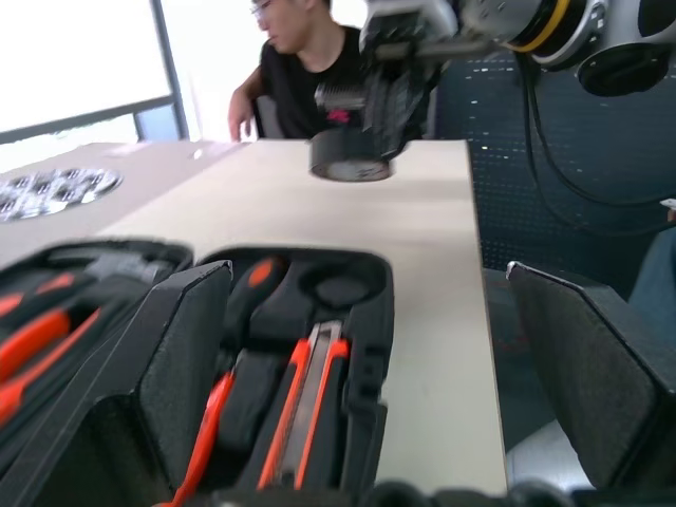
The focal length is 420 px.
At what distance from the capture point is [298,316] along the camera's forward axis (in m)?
0.244

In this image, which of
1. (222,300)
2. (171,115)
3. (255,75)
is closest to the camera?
(222,300)

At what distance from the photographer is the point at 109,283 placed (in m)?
0.281

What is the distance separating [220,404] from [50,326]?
0.126 meters

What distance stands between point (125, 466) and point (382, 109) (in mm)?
212

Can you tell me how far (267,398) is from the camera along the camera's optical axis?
0.633 ft

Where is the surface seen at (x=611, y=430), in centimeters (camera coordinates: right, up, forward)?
(4.5, -2.9, 6.7)

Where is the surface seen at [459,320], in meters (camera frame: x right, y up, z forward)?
(0.079, -0.041, 0.265)

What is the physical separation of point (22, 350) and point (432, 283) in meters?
0.255

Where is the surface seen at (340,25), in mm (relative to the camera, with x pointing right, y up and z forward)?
(12, 498, 899)

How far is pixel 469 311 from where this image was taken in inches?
10.77

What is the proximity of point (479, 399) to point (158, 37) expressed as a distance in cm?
142.6

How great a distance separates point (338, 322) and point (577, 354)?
0.576ft

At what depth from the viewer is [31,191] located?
1.805ft

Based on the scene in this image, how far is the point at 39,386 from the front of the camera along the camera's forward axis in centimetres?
19.3

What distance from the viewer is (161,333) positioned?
0.217 feet

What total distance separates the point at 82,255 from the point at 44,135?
822 mm

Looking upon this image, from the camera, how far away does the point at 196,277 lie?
0.277 ft

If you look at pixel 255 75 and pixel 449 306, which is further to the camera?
pixel 255 75

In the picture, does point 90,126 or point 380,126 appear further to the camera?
point 90,126

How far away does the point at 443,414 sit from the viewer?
0.658 feet

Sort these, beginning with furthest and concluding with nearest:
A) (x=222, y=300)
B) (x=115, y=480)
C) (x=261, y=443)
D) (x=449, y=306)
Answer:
(x=449, y=306) > (x=261, y=443) > (x=222, y=300) > (x=115, y=480)

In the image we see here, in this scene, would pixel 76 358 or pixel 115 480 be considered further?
pixel 76 358
